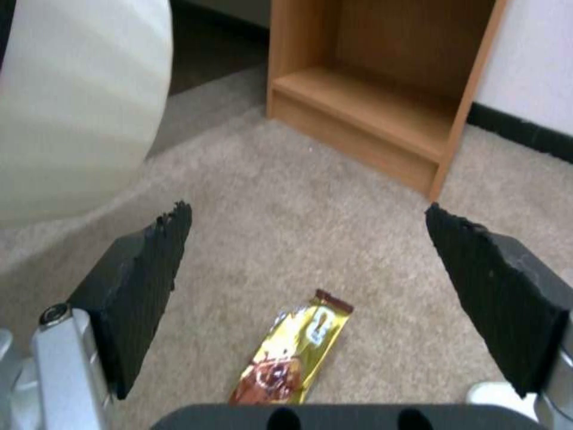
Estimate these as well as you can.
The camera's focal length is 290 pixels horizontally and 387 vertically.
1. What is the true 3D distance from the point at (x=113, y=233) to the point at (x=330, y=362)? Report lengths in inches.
12.9 in
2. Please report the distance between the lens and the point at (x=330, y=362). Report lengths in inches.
12.6 in
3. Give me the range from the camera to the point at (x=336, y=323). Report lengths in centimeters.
30.1 cm
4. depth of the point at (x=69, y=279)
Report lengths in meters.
0.355 m
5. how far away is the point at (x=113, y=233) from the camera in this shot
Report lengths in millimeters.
413 mm
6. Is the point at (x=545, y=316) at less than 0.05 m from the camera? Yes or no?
No
